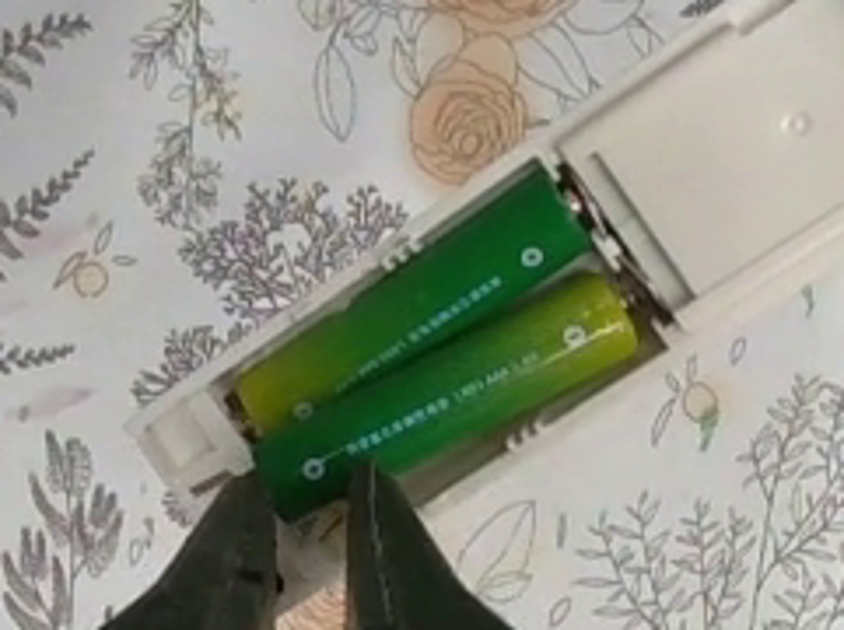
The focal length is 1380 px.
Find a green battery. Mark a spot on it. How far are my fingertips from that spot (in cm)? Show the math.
Where the fingertips would meet: pixel (314, 504), depth: about 14.9 cm
Green battery: pixel (555, 344), depth: about 14.5 cm
Forward = object depth - fingertip depth = 14.5 - 14.9 = -0.4 cm
Right of the fingertips: about 2.5 cm
Down from the fingertips: about -1.7 cm
Distance = sqrt(forward^2 + right^2 + down^2) = sqrt((-0.4)^2 + 2.5^2 + (-1.7)^2) = 3.0 cm
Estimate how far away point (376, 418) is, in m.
0.149
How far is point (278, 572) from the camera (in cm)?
15.5
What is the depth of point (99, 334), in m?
0.306
